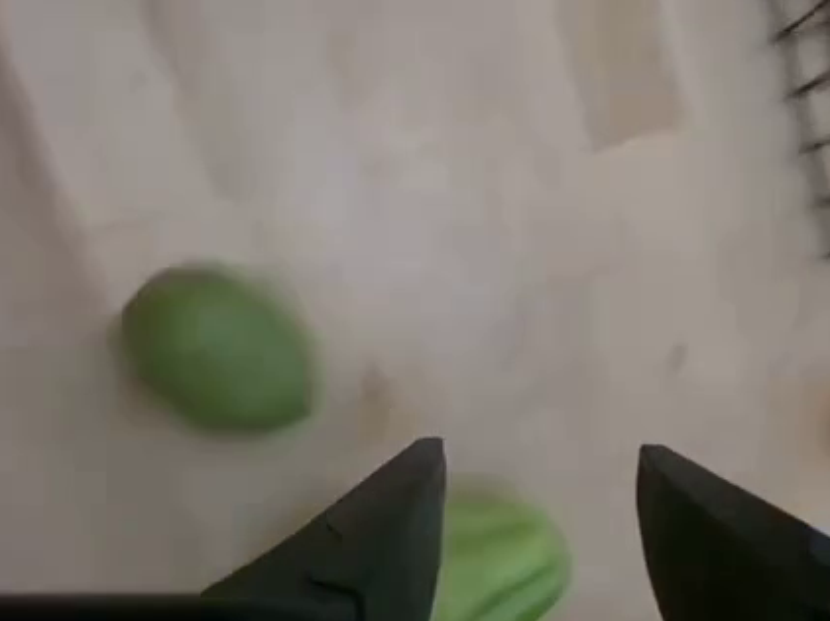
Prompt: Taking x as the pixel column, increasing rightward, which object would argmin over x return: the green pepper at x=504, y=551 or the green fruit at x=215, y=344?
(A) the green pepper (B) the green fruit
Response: B

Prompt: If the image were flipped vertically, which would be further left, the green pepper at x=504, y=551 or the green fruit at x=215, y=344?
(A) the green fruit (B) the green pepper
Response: A

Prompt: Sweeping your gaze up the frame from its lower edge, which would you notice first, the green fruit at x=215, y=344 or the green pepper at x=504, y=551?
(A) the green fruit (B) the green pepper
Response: B

